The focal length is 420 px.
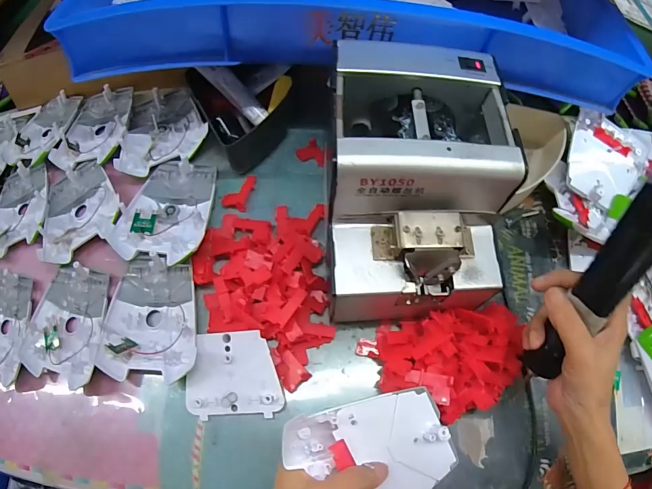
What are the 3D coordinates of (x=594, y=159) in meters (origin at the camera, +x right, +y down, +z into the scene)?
(0.262, -0.096, 0.352)

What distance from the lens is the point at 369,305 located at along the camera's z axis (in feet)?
1.115

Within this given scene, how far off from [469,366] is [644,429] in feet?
0.730

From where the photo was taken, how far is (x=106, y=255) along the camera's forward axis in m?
0.357

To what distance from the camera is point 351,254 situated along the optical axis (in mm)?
286

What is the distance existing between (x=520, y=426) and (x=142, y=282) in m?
0.358

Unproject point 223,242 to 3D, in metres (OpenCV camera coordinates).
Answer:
(-0.092, -0.003, 0.364)

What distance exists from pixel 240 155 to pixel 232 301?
0.132m

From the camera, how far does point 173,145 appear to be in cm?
40.9

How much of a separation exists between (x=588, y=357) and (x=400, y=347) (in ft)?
0.473

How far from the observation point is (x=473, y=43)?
0.298m

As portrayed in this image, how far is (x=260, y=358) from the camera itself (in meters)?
0.316

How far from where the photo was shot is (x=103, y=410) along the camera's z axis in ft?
1.007

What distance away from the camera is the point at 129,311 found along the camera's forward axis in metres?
0.334

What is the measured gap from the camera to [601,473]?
0.759 ft

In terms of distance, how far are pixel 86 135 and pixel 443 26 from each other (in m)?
0.382

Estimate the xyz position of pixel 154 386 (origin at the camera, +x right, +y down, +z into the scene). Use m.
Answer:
(-0.153, 0.112, 0.322)
